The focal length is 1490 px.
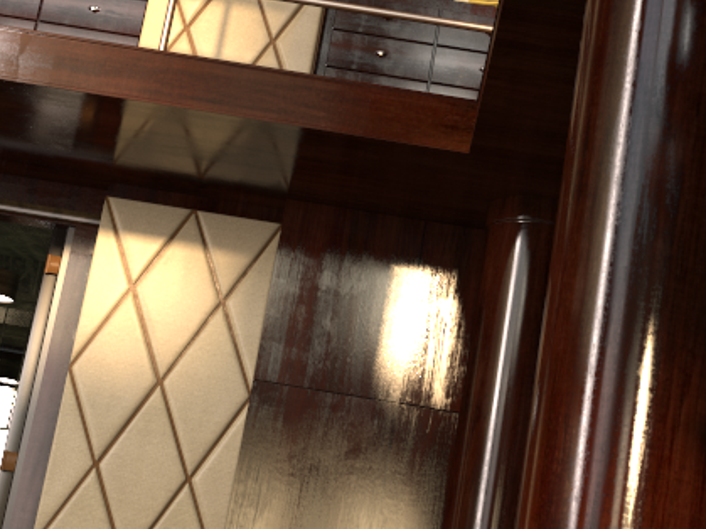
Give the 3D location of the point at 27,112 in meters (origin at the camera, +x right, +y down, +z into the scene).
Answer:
(-0.97, -0.45, 4.50)

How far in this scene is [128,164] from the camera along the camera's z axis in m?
4.81

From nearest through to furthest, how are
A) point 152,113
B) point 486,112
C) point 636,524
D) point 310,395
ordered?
1. point 636,524
2. point 486,112
3. point 152,113
4. point 310,395

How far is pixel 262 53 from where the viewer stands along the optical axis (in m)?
5.12

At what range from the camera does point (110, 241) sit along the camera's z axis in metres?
4.92

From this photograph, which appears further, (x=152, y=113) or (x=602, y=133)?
(x=152, y=113)

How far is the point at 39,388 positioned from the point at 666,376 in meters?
3.22

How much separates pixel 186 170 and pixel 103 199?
0.46 meters

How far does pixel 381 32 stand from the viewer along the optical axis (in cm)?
520

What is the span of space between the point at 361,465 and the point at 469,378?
1.56 feet

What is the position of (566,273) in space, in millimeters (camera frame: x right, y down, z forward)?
(316, 14, 2204)

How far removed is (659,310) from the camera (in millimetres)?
2105

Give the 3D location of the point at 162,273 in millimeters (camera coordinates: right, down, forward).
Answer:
(-622, 31, 4891)

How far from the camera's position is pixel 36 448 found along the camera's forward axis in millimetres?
4859

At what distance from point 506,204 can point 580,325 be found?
2.38 m

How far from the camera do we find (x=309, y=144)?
4363 mm

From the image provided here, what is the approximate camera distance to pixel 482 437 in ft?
14.1

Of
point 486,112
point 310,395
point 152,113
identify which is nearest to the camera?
point 486,112

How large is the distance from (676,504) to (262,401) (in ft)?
8.99

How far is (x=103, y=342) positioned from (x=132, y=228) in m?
0.39

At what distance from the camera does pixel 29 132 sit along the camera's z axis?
467 cm

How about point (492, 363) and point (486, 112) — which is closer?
point (486, 112)

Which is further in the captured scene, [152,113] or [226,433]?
[226,433]
